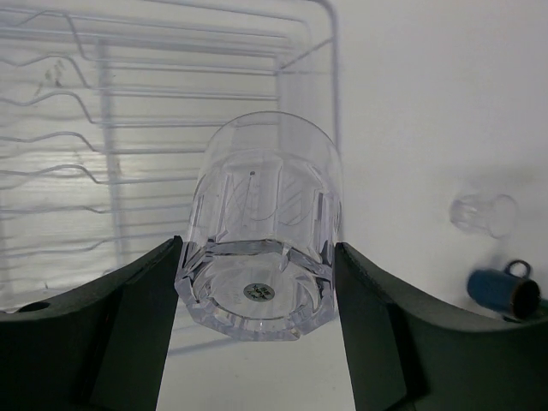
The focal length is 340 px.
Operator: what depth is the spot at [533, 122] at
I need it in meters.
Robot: 0.576 meters
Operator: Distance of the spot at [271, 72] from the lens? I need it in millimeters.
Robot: 405 millimeters
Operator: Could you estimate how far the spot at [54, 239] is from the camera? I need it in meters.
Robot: 0.339 meters
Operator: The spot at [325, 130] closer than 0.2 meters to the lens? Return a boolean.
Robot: false
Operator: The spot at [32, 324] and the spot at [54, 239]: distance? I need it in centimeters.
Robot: 33.7 centimeters
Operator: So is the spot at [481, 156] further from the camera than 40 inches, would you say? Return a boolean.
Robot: false
